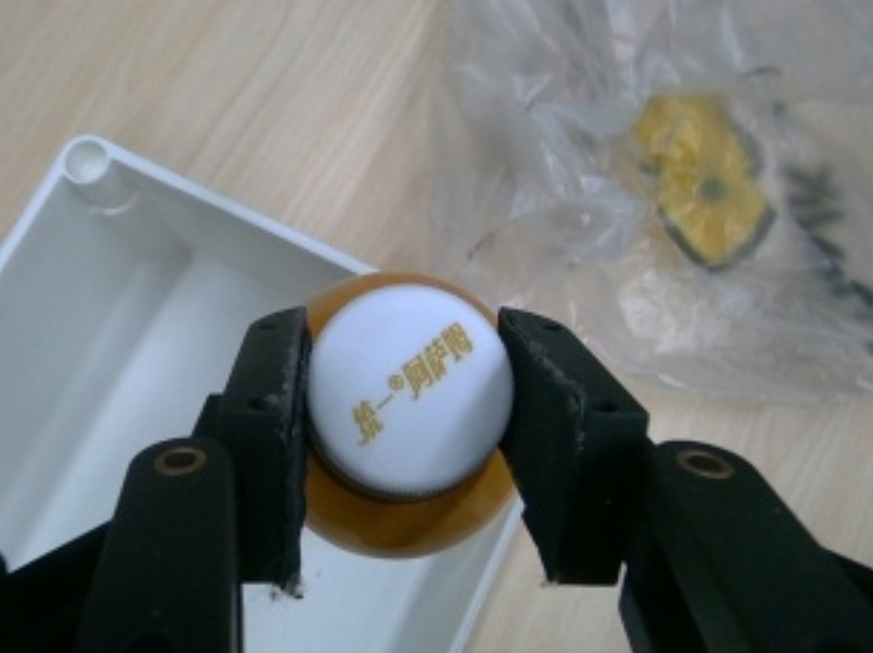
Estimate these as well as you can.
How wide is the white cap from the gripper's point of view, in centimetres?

3.0

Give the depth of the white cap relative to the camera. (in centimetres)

9.2

